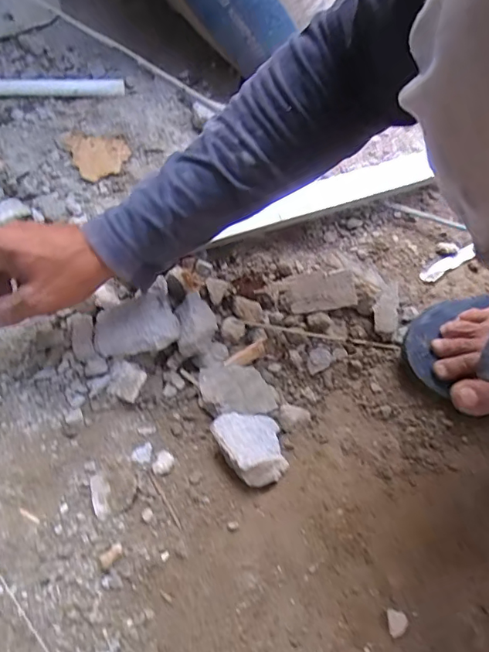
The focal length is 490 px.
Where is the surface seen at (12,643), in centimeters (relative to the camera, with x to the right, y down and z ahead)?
(-17.3, 23.6, 35.7)

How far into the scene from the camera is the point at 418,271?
0.562 m

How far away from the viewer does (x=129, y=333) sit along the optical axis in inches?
17.99

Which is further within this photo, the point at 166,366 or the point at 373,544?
the point at 166,366

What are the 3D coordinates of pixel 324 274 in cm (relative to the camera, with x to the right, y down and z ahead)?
(8.3, -5.5, 53.1)

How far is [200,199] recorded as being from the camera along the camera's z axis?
38.7 cm

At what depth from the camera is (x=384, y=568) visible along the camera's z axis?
39.0 centimetres

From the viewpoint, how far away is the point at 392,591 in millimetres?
383

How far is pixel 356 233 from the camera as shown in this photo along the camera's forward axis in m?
0.587

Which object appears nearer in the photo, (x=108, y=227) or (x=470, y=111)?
(x=470, y=111)

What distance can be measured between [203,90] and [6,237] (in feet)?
1.375

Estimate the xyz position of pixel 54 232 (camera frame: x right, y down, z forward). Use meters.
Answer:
(-0.153, -0.075, 0.383)

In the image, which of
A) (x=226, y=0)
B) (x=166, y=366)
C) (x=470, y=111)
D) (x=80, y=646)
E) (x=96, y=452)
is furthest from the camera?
(x=226, y=0)

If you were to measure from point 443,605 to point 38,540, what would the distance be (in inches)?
12.37

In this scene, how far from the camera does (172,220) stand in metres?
0.385

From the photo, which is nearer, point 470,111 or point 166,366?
point 470,111

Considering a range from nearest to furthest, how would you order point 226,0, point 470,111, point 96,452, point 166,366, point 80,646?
point 470,111 < point 80,646 < point 96,452 < point 166,366 < point 226,0

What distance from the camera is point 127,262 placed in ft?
1.295

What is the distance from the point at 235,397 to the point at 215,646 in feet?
0.630

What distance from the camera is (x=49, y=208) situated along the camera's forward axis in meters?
0.550

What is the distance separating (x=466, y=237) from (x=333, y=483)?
1.111ft

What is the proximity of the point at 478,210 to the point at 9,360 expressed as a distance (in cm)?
43.7

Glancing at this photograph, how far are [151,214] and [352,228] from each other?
0.946ft
